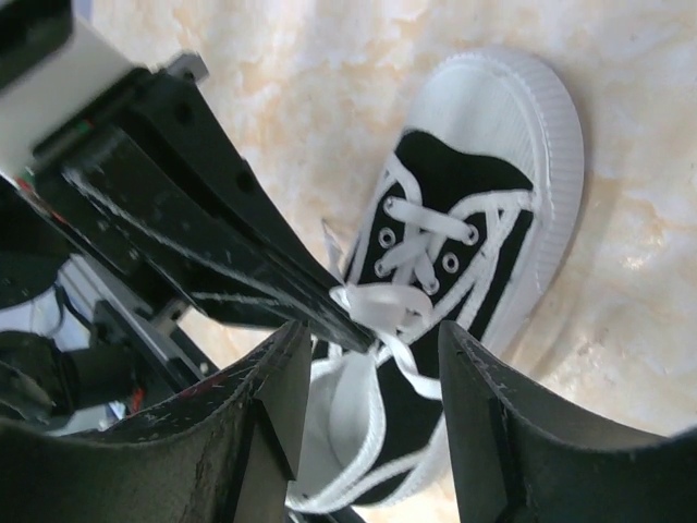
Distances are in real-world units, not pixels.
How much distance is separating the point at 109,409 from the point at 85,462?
55.5 cm

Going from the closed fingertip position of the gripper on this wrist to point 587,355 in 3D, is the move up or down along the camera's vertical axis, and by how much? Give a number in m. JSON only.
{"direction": "down", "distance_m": 0.024}

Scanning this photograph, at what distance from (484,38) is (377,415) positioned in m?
0.201

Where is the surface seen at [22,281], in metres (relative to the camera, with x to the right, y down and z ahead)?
(-0.173, 0.011, 0.261)

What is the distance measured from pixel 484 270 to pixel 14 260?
23.0 cm

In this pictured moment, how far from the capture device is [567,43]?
21.7 cm

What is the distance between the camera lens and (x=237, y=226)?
18.1cm

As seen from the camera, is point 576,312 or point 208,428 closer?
point 208,428

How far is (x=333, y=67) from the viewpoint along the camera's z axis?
1.043ft

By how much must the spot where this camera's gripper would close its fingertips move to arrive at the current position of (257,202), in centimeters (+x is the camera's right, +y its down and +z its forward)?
(-4.2, -4.4, 3.4)

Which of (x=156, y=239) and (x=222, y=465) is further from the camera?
(x=156, y=239)

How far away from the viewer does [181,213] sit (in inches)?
6.63

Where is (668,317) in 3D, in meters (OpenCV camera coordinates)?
(0.140, 0.025, 0.194)

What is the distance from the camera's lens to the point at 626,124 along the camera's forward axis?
20.2cm

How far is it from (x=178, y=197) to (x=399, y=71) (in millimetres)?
173

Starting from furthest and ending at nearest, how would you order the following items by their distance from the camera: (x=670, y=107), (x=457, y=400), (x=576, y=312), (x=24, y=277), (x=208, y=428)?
(x=24, y=277), (x=576, y=312), (x=670, y=107), (x=457, y=400), (x=208, y=428)

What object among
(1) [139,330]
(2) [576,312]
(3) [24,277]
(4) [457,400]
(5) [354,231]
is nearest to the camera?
(4) [457,400]

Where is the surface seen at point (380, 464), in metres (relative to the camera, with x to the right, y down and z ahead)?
(0.016, 0.096, 0.222)

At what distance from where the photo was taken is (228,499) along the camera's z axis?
0.072 metres

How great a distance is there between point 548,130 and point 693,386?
0.126 m

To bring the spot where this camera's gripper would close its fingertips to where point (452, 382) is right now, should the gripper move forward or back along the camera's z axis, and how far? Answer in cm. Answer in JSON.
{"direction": "back", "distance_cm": 3.2}

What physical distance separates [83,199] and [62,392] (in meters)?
0.354

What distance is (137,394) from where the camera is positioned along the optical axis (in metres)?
0.505

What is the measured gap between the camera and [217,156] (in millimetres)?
175

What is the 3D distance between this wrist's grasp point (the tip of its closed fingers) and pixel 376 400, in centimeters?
8.0

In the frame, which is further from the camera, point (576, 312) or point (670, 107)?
point (576, 312)

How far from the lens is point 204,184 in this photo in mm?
173
